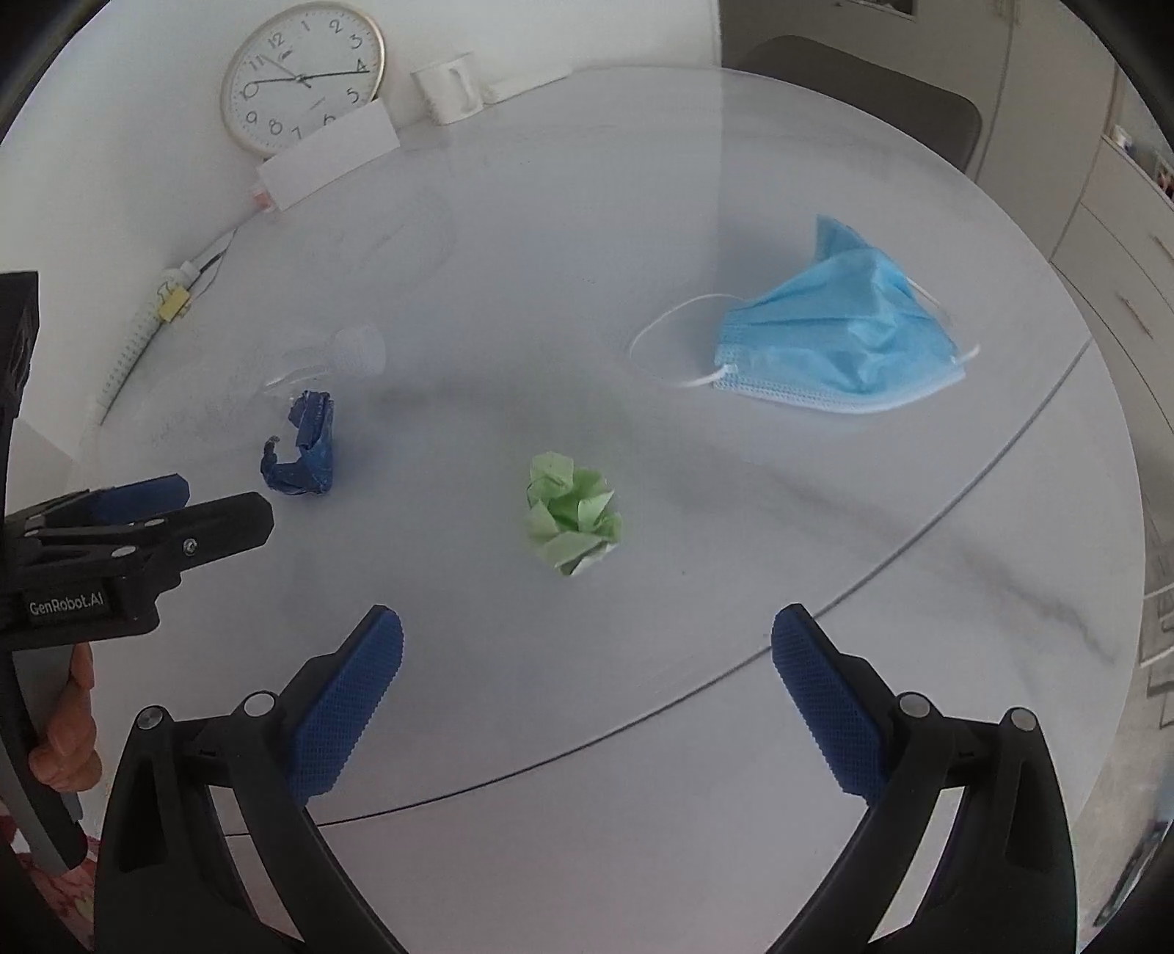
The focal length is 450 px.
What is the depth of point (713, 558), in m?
0.176
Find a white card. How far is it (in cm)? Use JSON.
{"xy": [330, 157], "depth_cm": 40.9}
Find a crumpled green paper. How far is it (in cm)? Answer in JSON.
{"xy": [573, 521], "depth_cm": 16.3}
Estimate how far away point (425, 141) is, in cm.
43.8
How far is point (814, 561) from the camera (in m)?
0.169
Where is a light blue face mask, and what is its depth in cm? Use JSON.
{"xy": [836, 345], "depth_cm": 17.5}
